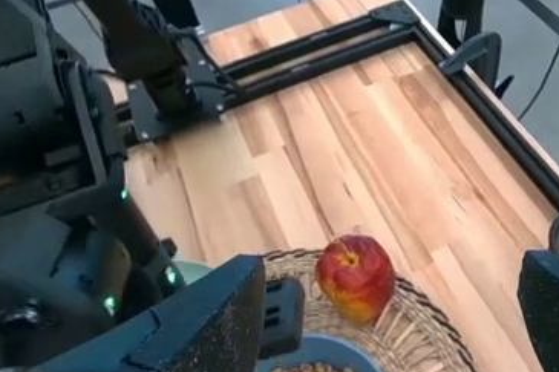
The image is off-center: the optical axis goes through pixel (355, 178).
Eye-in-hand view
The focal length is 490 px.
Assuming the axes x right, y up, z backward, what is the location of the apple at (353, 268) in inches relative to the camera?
(0.0, -3.2, -17.9)
